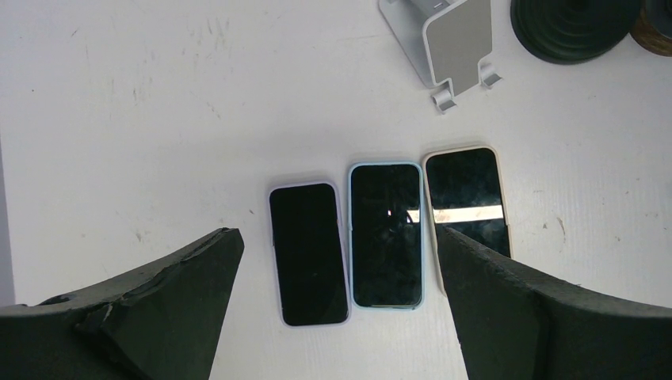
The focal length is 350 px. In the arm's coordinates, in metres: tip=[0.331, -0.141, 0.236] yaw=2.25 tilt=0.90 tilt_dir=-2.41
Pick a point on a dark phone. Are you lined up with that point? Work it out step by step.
Dark phone: pixel (460, 172)
Going straight down, the gripper lands at: (353, 216)
Error right in the picture ≈ 0.108 m
Error up in the picture ≈ 0.045 m
Picture right, in the arm's axes = (cos(yaw), sin(yaw)) = (cos(2.25), sin(2.25)) = (-0.628, 0.778)
Picture up, in the arm's axes = (-sin(yaw), cos(yaw)) = (-0.778, -0.628)
Move = error right * picture right + error up * picture up = 0.108 * (-0.628, 0.778) + 0.045 * (-0.778, -0.628) = (-0.103, 0.056) m
Goal = tip + move = (0.331, -0.141) + (-0.103, 0.056) = (0.228, -0.085) m
Distance to move = sqrt((-0.103)^2 + 0.056^2) = 0.117 m
Lined up (within 0.02 m)? 0.117 >= 0.02, so no
